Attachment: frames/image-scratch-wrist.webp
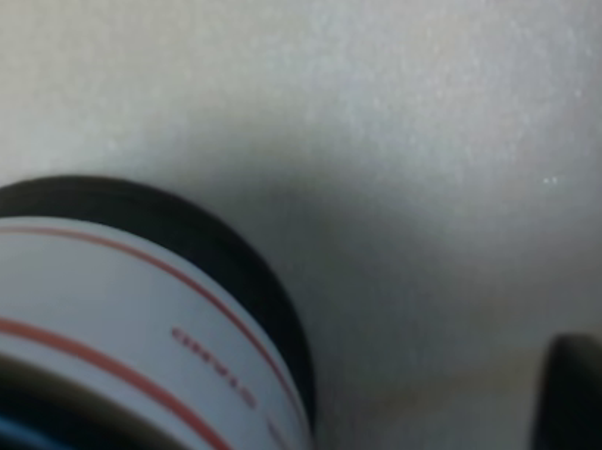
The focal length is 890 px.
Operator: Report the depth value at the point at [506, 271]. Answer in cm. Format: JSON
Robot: {"estimate_cm": 17.0}
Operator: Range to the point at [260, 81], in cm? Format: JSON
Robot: {"estimate_cm": 16.2}
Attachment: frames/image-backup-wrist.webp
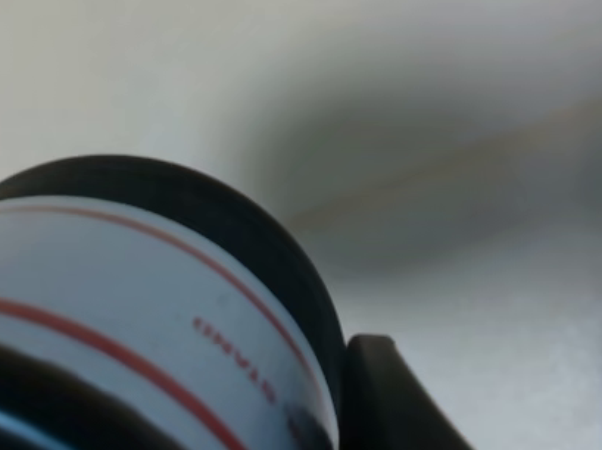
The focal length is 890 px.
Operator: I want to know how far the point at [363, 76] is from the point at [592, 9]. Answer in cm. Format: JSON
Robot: {"estimate_cm": 7.6}
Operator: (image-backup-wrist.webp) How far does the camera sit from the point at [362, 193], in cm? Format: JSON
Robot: {"estimate_cm": 30.5}
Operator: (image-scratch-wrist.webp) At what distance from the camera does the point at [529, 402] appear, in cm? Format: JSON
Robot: {"estimate_cm": 17.5}
